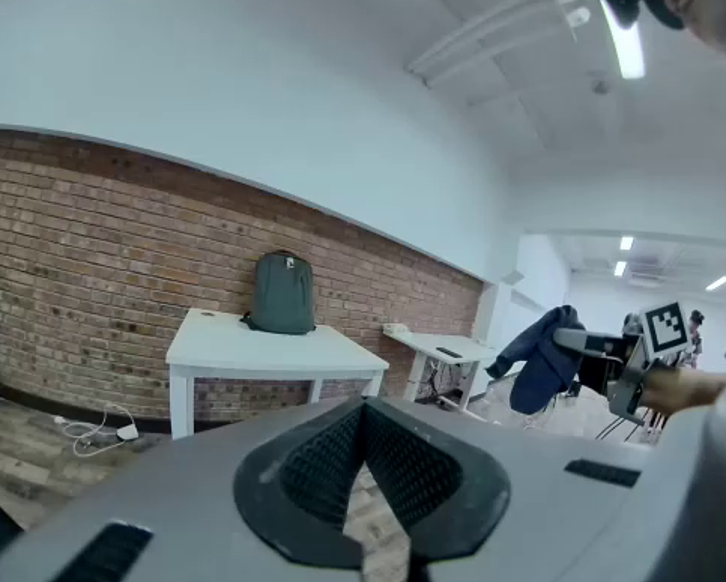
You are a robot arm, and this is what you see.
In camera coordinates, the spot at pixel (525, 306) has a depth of 310 centimetres.
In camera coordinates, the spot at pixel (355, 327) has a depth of 152 centimetres.
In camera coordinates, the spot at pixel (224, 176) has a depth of 90 centimetres.
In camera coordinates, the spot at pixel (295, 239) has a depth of 121 centimetres.
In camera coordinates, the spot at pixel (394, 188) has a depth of 139 centimetres.
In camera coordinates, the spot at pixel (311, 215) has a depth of 125 centimetres.
